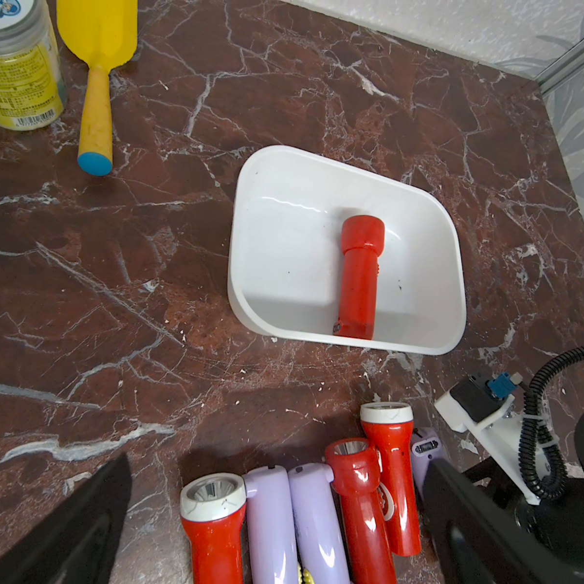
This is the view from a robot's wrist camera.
Looking at the image, how far left or right of the fingertips is the yellow shovel seen at (98,25)?
Answer: left by 16.9 cm
Looking at the image, how far left or right of the fingertips is the red flashlight seen at (351,455)?
Answer: right by 6.4 cm
Looking at the image, how far left or right of the fingertips is the lilac flashlight seen at (269,516)?
Answer: left by 0.5 cm
Give the along-axis distance from the fingertip plane to the yellow shovel seen at (98,25).
Answer: 32.1 cm
